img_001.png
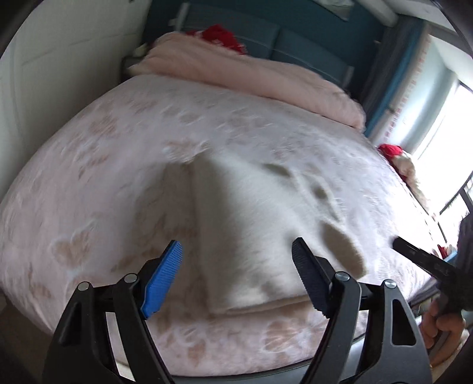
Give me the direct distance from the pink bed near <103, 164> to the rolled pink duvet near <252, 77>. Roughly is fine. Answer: It's about 895mm.
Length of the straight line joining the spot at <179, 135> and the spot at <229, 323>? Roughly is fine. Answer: Just about 410mm.
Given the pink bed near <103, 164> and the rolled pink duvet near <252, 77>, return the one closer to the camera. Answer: The pink bed, it seems.
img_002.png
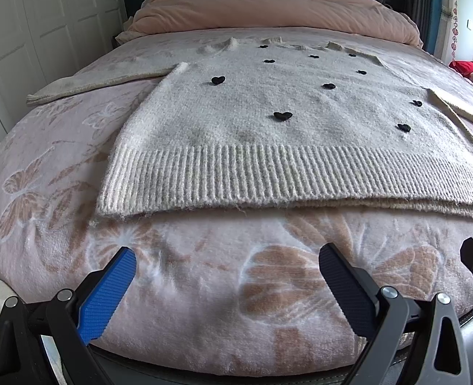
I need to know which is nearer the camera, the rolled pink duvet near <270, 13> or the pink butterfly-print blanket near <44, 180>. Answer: The pink butterfly-print blanket is closer.
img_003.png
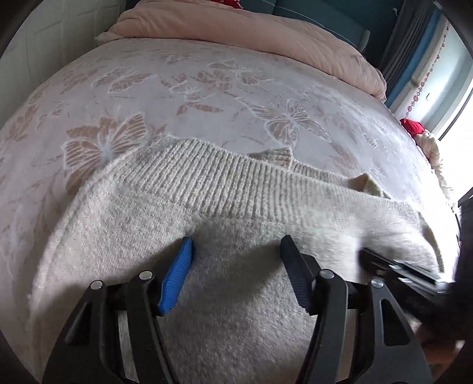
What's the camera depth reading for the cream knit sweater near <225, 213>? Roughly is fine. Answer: Roughly 125mm.
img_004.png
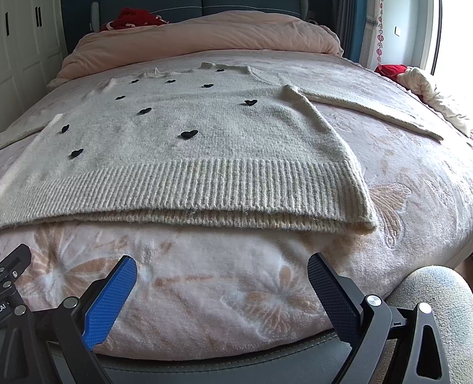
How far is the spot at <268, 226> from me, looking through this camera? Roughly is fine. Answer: Approximately 154mm.
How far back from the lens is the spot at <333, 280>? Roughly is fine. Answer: It's about 80mm away.
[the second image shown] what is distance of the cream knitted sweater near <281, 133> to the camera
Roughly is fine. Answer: The cream knitted sweater near <281, 133> sits about 194mm away.
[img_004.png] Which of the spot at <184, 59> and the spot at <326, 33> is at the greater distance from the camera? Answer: The spot at <326, 33> is more distant.
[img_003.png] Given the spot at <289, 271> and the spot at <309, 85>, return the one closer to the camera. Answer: the spot at <289, 271>
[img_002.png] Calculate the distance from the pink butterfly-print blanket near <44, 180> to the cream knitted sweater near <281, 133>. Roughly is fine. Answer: About 245mm.
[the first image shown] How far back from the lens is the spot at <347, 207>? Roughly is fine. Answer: Roughly 434mm.
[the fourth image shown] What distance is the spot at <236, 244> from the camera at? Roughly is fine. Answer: Approximately 142mm.
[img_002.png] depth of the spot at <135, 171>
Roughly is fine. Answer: 164mm or so.
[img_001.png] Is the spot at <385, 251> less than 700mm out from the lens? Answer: Yes
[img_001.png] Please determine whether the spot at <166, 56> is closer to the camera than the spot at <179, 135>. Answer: No
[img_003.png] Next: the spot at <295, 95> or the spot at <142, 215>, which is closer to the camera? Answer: Going with the spot at <142, 215>.
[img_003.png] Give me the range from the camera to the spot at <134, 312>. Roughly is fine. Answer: Somewhere near 46mm.
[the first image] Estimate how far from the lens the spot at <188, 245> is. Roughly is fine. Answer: It's roughly 246mm from the lens.
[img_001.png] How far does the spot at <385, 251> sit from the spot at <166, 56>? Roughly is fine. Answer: I get 1281mm.
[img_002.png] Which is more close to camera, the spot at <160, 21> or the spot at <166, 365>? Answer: The spot at <166, 365>, it seems.
